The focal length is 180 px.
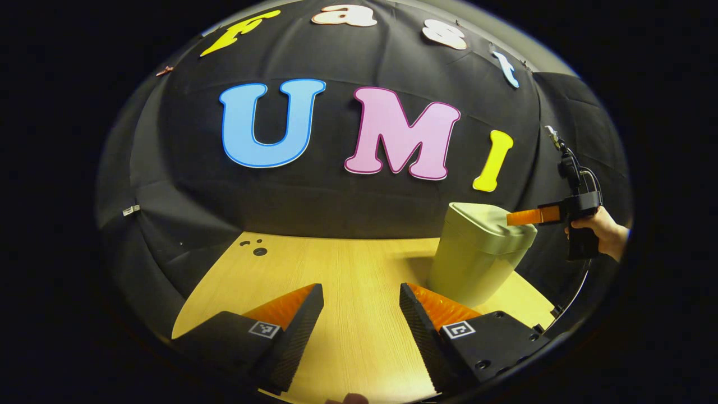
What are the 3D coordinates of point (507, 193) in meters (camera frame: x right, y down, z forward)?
(0.719, -0.080, 0.660)

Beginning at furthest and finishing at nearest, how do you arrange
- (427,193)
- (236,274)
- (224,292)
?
(427,193) > (236,274) > (224,292)

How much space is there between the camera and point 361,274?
52.0cm

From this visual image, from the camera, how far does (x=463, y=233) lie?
347 millimetres

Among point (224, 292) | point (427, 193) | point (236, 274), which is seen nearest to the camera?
point (224, 292)

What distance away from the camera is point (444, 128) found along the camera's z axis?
1.625ft

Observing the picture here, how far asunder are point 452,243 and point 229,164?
0.684m

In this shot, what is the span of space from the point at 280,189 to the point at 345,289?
0.390 meters

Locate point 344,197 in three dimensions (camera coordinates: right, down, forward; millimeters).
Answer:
(-50, -36, 569)

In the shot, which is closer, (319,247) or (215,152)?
(215,152)

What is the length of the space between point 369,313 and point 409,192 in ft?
1.453

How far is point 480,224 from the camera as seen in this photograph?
11.91 inches

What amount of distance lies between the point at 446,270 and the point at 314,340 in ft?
1.223

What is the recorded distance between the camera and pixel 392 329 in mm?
324

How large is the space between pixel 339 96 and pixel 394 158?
268 mm

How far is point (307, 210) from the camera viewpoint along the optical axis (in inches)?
22.67

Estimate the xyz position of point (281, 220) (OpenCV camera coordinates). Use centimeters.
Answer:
(-27.3, 5.2, 58.4)

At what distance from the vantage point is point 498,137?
52.4cm

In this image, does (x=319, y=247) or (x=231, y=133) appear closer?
(x=231, y=133)

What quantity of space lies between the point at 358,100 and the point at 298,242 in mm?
588

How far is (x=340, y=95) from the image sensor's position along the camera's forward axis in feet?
1.323

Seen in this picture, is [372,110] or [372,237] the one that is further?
[372,237]

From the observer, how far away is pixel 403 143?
1.646 ft
